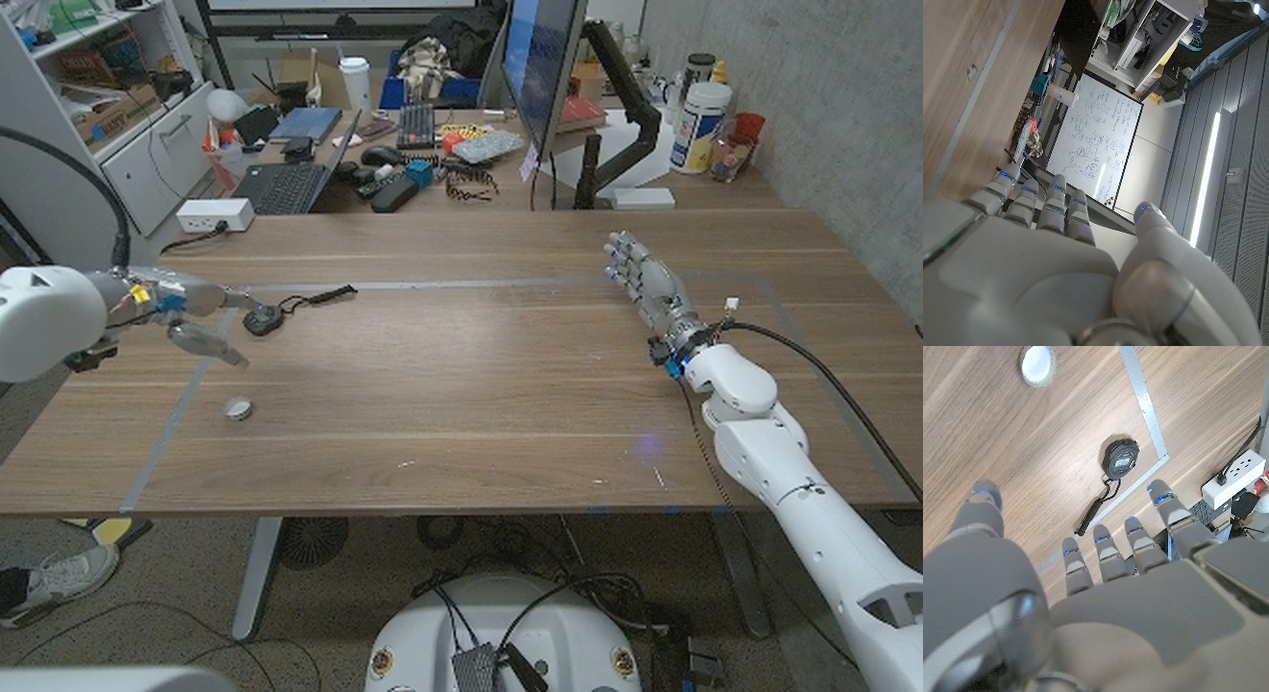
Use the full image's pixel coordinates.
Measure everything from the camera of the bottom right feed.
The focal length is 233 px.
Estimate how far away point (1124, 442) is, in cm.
37.3
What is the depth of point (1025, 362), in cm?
24.2
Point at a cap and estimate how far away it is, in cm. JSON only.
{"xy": [1036, 361], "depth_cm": 24.7}
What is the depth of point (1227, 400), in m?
0.423
